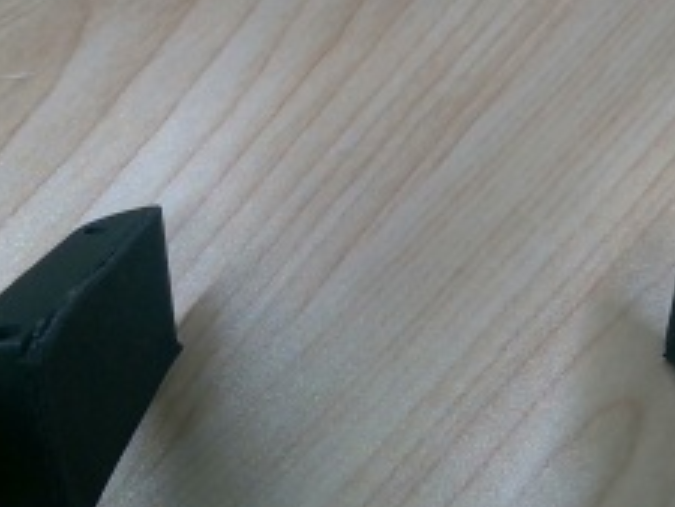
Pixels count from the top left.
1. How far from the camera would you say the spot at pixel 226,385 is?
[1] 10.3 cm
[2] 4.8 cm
[1] 10.3 cm
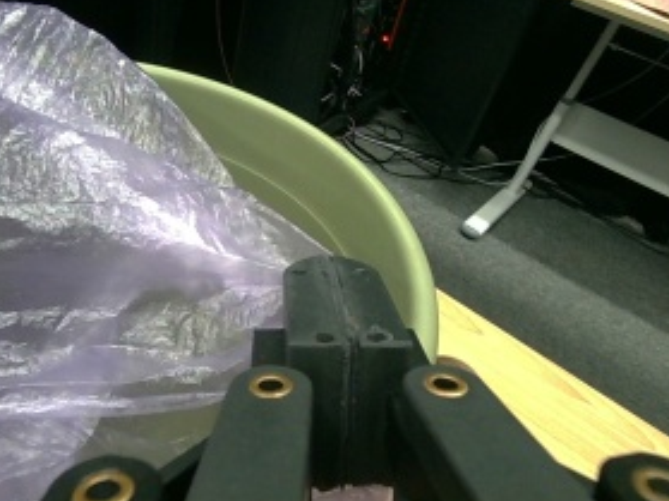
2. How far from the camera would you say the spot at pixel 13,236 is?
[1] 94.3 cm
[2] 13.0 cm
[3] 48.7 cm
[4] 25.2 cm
[2] 13.0 cm
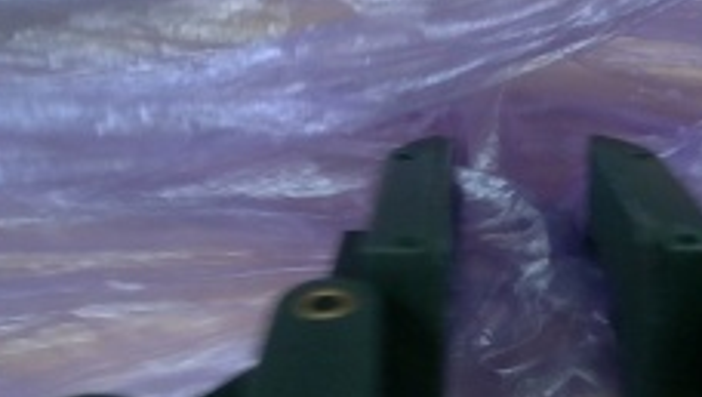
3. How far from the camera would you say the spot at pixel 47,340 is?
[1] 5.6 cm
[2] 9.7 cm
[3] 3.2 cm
[2] 9.7 cm
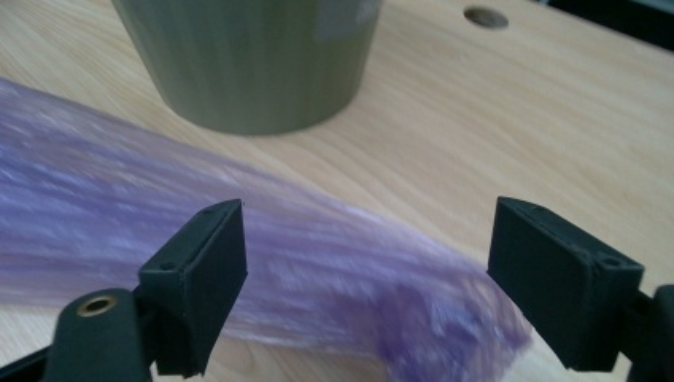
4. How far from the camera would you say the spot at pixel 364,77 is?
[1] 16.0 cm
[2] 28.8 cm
[2] 28.8 cm
